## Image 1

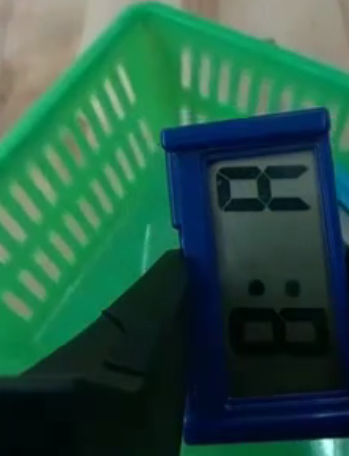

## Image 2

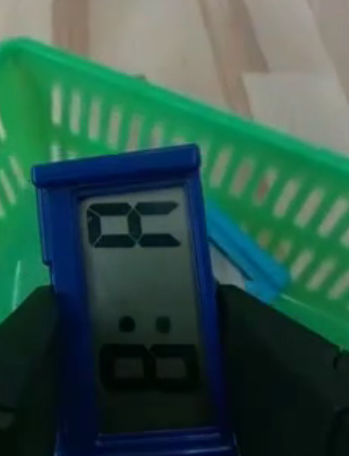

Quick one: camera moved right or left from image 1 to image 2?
right
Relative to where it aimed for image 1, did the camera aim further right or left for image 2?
right
